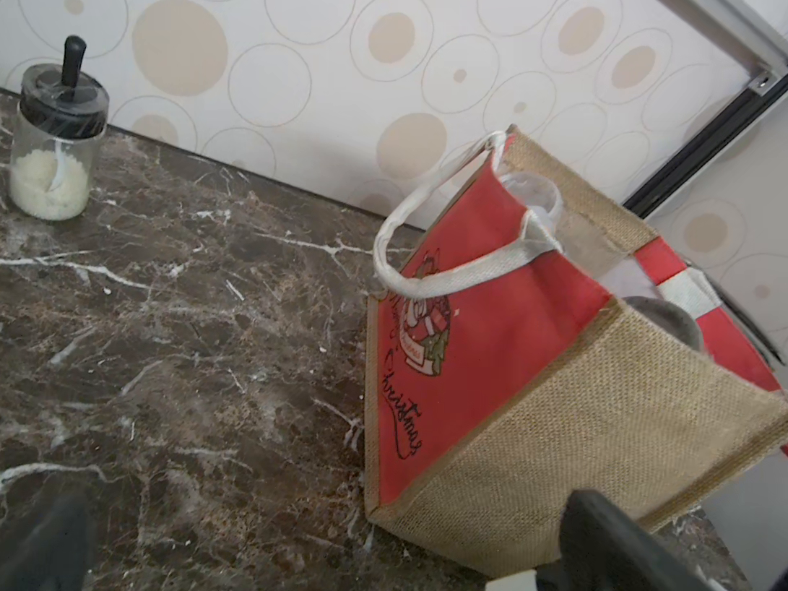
- Side of the bag located at 533,394 with respect to the end effector: left or right?
- right
- Could you tell me how far to the left or right the white handle located at 533,240 is from the fingers, in meters?
- 0.133 metres right
- Looking down the gripper's axis, how far ahead of the tips is the bag located at 533,394, in meters?
- 0.163 metres
- What depth does the camera see the white handle located at 533,240 at, in meters?
- 0.306 metres
